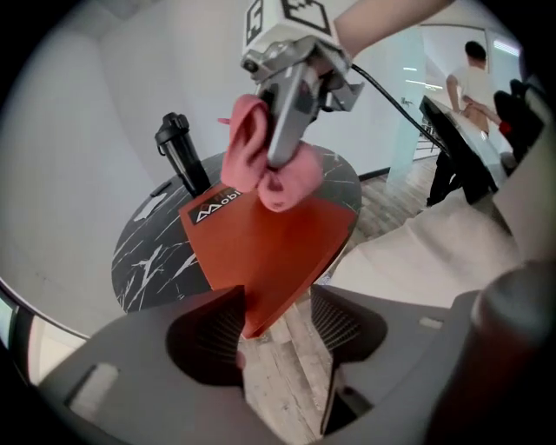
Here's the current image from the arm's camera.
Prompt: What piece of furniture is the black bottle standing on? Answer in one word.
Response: Table

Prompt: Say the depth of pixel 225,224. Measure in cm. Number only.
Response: 16.7

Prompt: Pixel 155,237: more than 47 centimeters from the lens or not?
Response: no

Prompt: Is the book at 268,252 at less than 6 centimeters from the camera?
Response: no

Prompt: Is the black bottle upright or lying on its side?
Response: The black bottle is standing upright.

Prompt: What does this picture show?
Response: A wrist or gripper camera view shows another gripper holding a pink cloth over a flat orange-red item at a round black marbled table with a black bottle on it, while a person stands in the background.

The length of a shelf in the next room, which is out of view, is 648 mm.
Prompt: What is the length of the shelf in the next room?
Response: The shelf in the next room is 648 mm long.

